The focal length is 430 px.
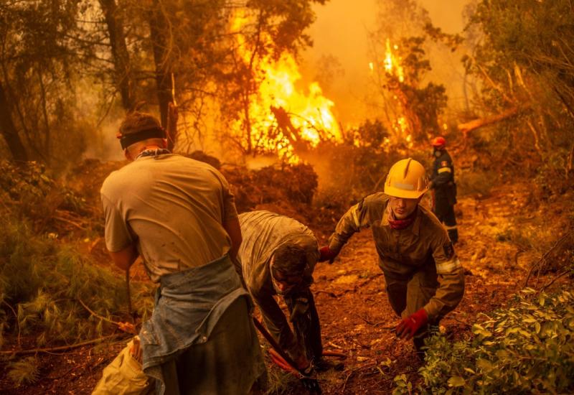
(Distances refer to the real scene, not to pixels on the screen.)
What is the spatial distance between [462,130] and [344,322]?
9567mm

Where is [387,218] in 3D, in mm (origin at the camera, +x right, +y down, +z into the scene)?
(779, 164, 3314)

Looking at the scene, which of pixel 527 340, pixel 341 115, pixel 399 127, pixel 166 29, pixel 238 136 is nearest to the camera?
pixel 527 340

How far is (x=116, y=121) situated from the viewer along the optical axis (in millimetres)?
12969

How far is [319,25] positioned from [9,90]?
26746 millimetres

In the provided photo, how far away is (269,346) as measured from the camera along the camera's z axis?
159 inches

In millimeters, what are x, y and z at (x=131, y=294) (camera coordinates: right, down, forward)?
(-2009, 1248, 5543)

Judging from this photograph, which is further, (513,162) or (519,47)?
(513,162)

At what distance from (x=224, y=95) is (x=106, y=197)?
980 cm

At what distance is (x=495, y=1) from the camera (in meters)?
9.59

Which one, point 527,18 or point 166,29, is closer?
point 527,18

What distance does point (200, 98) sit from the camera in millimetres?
11367

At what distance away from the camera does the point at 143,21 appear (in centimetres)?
961

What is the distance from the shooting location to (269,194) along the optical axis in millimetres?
8711

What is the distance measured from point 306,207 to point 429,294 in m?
5.57

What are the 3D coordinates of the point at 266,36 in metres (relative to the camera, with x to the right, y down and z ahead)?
(-0.55, -4.33, 11.52)

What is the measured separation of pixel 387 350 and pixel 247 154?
858 centimetres

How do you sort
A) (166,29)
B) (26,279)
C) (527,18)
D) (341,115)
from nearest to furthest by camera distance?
1. (26,279)
2. (527,18)
3. (166,29)
4. (341,115)

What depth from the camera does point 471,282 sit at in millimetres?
5664

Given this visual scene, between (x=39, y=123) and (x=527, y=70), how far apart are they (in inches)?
457

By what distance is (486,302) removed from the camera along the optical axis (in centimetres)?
481

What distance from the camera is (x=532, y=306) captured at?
7.92 feet

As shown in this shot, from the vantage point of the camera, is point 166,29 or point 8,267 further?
point 166,29
